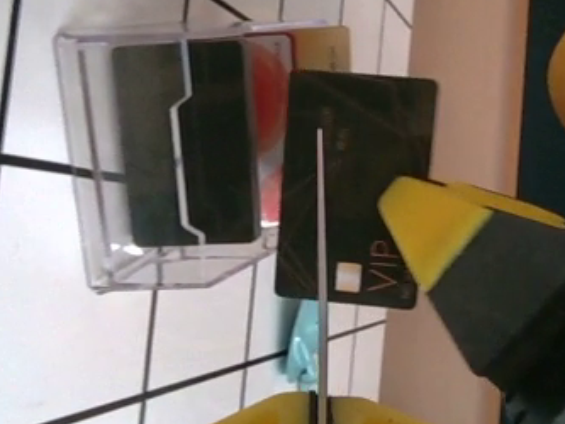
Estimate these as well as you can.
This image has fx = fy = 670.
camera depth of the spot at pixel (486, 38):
713 mm
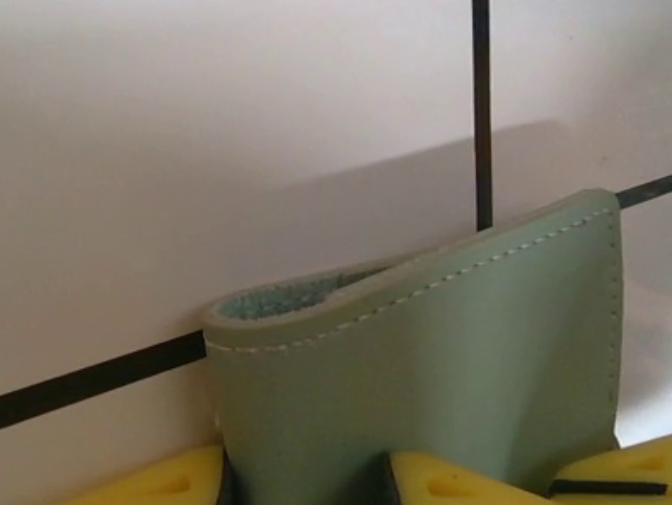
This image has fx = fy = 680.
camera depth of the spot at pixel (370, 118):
97 mm
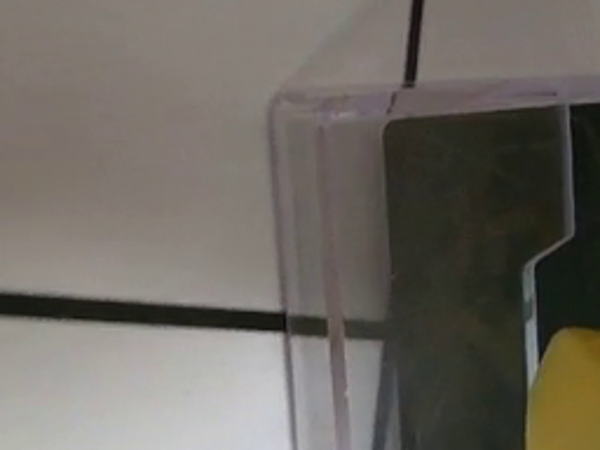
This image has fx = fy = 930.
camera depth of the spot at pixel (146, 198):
147 mm
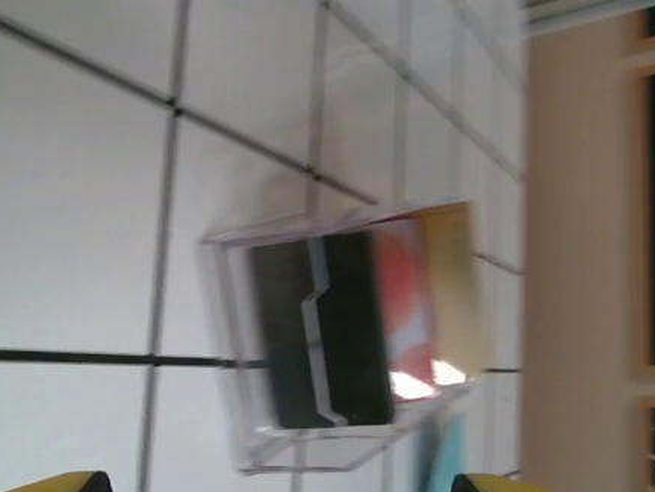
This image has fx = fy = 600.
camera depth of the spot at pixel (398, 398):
269 mm
